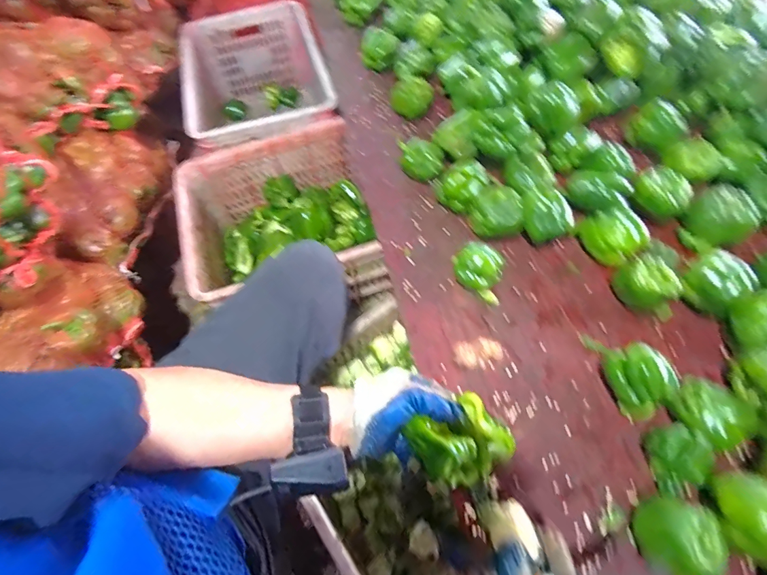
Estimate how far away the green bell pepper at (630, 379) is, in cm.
51.6
